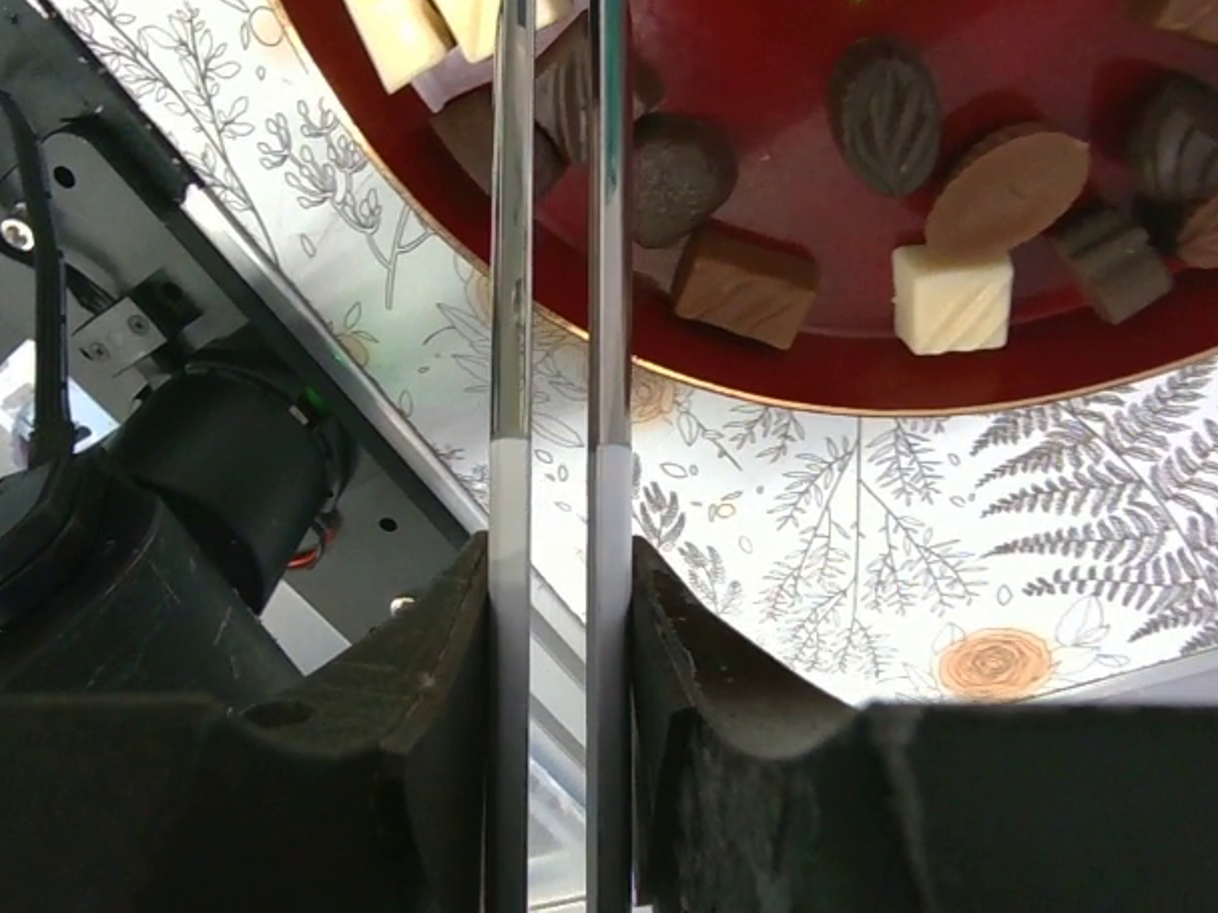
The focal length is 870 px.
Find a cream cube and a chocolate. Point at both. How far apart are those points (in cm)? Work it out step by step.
Cream cube: at (950, 291), depth ≈ 21.5 cm
Chocolate: at (885, 105), depth ≈ 19.2 cm
Gap in the image plane ≈ 4.5 cm
Depth gap = 21.5 - 19.2 = 2.3 cm
Straight-line distance = sqrt(gap in the image plane^2 + depth gap^2) = sqrt(4.5^2 + 2.3^2) = 5.1 cm
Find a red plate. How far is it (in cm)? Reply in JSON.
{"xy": [749, 19], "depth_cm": 19.9}
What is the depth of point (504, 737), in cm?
11.1
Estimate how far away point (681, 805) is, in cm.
6.5
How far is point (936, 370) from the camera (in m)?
0.23
